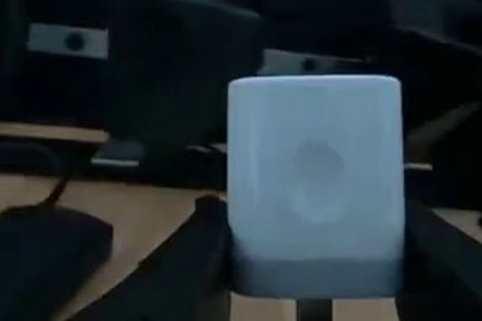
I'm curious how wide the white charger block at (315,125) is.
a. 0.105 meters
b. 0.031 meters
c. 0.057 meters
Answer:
b
